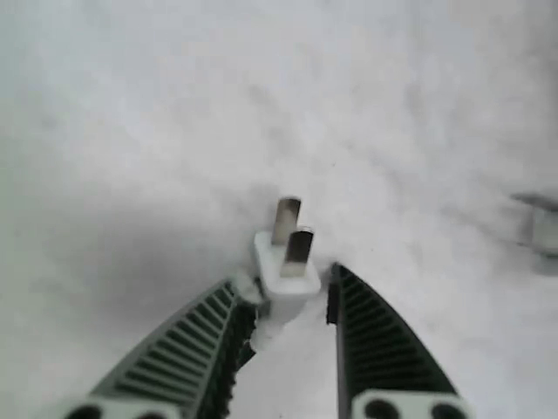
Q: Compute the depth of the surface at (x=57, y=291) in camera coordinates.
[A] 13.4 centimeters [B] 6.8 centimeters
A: A
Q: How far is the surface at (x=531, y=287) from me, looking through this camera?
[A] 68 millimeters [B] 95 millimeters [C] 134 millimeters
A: C
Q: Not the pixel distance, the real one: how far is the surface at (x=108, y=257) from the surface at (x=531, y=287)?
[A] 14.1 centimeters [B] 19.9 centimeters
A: A
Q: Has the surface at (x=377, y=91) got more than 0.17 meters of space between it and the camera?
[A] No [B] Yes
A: A
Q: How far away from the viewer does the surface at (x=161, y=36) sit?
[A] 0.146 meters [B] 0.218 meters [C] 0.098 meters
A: C
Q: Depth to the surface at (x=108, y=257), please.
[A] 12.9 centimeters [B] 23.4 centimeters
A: A
